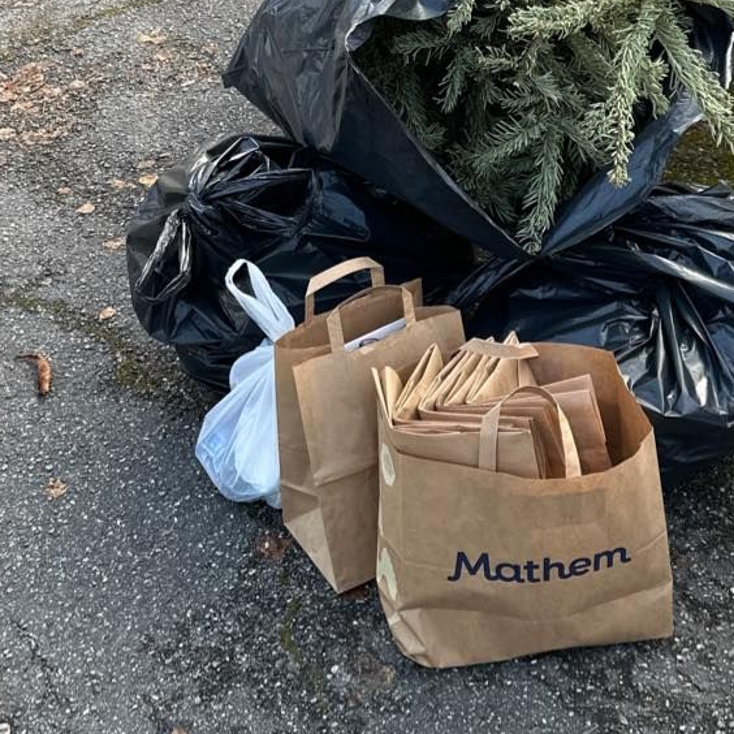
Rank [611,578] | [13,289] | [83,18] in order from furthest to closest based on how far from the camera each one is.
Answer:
[83,18] > [13,289] > [611,578]

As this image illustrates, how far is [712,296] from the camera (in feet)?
8.67

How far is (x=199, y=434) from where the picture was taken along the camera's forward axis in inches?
114

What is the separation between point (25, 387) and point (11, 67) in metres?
1.52

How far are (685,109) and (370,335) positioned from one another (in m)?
0.77

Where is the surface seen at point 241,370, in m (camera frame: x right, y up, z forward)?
(-0.25, 0.00, 2.78)

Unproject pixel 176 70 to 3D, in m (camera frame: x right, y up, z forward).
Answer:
(-0.59, 0.91, 4.18)

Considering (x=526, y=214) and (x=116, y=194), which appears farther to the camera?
(x=116, y=194)

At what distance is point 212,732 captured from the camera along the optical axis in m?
2.45

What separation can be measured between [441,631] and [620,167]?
0.86m

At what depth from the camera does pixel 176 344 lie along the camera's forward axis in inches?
113

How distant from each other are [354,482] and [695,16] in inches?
47.5

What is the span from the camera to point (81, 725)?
2471 mm

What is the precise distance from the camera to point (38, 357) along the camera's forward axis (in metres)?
3.21

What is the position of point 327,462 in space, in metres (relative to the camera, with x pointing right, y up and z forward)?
(-0.07, -0.16, 2.44)

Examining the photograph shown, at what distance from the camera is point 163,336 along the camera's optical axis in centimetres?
289

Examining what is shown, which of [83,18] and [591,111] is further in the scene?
[83,18]

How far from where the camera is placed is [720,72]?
109 inches

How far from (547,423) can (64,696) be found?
98 cm

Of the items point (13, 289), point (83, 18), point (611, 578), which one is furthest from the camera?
point (83, 18)

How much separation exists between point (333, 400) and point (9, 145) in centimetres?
193

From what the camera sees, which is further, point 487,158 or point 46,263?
point 46,263

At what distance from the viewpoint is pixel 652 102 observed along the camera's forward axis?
8.76 ft
